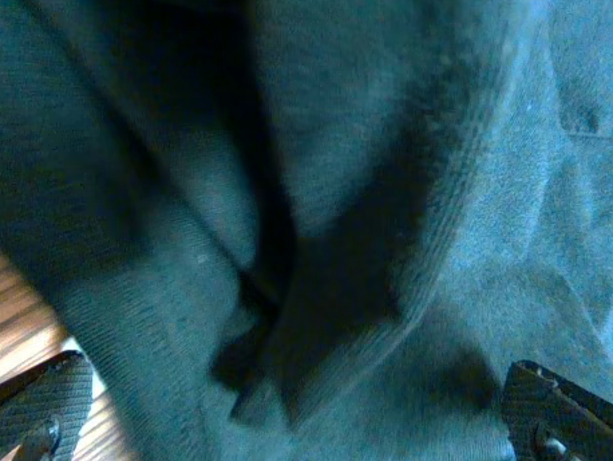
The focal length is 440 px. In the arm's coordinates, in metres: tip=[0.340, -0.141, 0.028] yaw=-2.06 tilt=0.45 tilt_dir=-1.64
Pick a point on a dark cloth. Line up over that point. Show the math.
Dark cloth: at (341, 192)
Where the gripper would land: (249, 308)
Error right in the image ≈ 0.013 m
Error up in the image ≈ 0.039 m
Image right, in the arm's axes = (cos(yaw), sin(yaw)) = (cos(-2.06), sin(-2.06)) = (-0.470, -0.883)
Image up, in the arm's axes = (-sin(yaw), cos(yaw)) = (0.883, -0.470)
Move = error right * image right + error up * image up = 0.013 * (-0.470, -0.883) + 0.039 * (0.883, -0.470) = (0.028, -0.030) m
New position = tip + move = (0.340, -0.141) + (0.028, -0.030) = (0.368, -0.171) m
Length of the move = sqrt(0.028^2 + (-0.030)^2) = 0.041 m
Lined up to begin with (within 0.02 m)? 0.041 >= 0.02, so no
